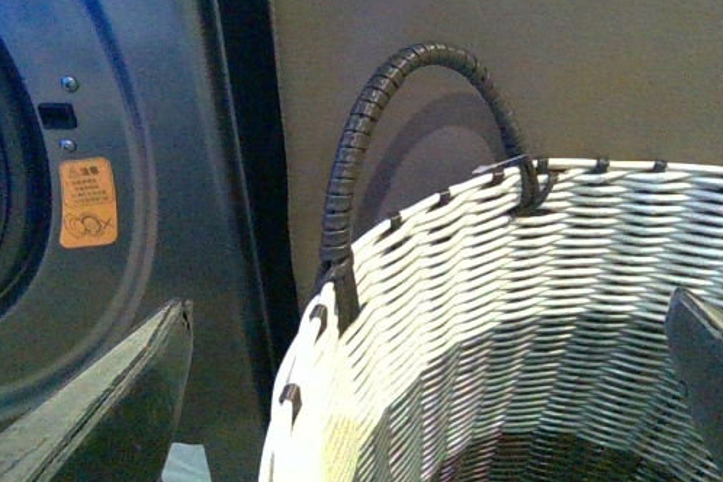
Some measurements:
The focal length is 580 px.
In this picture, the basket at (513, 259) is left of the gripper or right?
To grasp the basket at (513, 259), the jaws have to slide right.
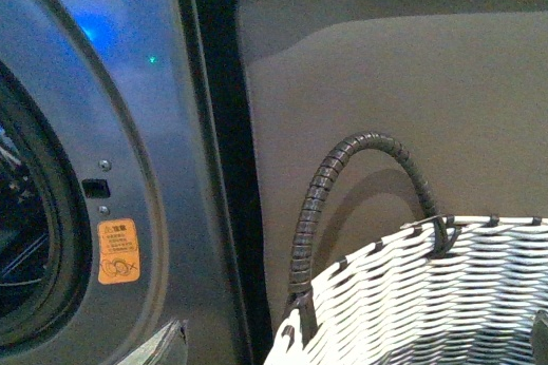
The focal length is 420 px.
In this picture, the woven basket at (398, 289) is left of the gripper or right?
To grasp the woven basket at (398, 289), the jaws have to slide right.
